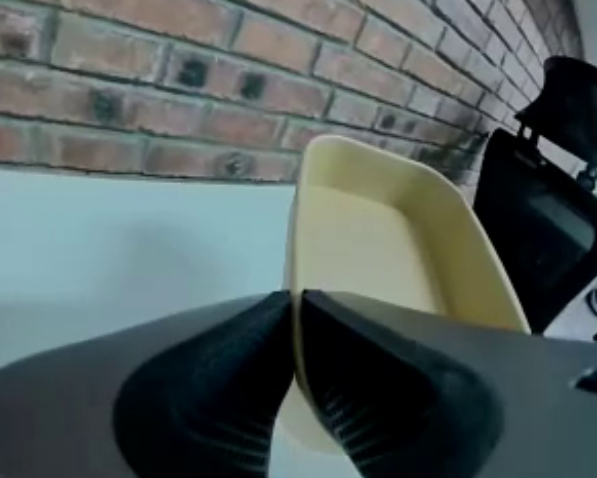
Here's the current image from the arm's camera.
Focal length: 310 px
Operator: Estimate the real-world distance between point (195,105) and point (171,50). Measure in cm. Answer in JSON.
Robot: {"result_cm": 7.3}
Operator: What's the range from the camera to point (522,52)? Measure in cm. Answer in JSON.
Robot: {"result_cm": 61.8}
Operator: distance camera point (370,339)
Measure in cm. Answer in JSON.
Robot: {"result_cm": 8.3}
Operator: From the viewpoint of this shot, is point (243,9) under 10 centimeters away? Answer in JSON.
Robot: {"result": false}
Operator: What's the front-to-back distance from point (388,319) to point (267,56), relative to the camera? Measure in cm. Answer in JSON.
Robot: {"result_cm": 22.3}
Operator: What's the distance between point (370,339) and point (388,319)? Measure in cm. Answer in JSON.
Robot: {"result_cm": 1.5}
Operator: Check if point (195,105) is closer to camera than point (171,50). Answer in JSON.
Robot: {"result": false}
